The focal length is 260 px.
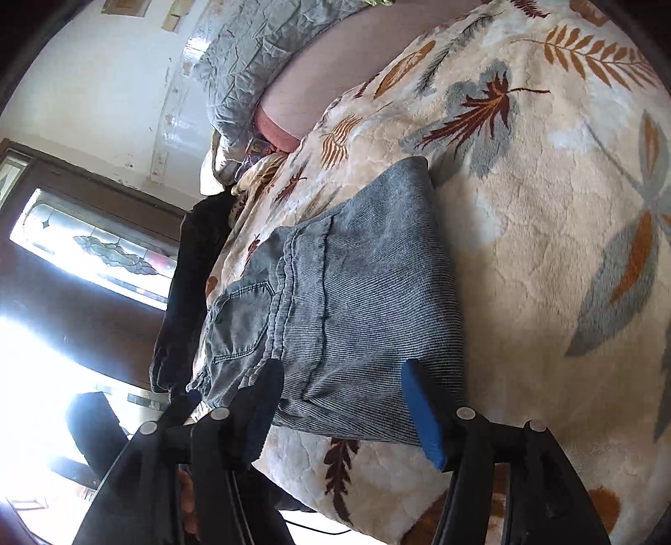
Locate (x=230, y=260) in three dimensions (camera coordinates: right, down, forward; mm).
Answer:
(-251, -81, 552)

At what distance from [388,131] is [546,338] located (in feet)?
0.775

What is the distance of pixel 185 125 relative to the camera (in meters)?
0.813

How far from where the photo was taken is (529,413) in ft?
0.249

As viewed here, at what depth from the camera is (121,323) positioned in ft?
2.942

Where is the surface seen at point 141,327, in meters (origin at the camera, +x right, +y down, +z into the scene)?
(-0.956, 0.151, 0.965)

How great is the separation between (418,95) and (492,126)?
0.466 ft

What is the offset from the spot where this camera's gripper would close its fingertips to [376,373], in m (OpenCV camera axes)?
(0.019, 0.007, 0.010)

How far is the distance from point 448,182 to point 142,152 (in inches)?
59.89

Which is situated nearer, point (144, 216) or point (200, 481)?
point (200, 481)

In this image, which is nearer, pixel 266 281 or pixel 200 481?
pixel 200 481

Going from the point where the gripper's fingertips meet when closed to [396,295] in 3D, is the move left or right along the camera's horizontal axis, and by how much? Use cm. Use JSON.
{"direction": "right", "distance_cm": 3.1}

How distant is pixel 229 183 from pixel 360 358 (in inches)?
36.80

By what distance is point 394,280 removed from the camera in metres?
0.147

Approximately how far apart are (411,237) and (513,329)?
3.03 inches

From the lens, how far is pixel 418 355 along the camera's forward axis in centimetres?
12.0

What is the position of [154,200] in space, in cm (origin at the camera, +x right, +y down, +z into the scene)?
(-106.7, -54.7, 112.0)

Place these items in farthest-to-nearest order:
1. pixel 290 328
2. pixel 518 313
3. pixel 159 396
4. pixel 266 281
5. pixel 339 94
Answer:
pixel 159 396 > pixel 339 94 > pixel 266 281 > pixel 290 328 > pixel 518 313

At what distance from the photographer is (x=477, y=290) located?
0.384 ft

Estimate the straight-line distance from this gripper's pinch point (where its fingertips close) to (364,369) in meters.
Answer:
0.022

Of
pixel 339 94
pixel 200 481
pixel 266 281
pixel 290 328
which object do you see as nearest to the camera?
pixel 200 481

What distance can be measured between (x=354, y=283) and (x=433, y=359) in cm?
8.2

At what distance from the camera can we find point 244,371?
0.905 ft

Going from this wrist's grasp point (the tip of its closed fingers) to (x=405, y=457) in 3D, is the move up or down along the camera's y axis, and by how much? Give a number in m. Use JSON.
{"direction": "down", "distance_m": 0.050}

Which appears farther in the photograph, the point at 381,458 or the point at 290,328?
the point at 290,328

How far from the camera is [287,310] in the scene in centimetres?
23.6

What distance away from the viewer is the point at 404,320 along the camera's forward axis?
134mm
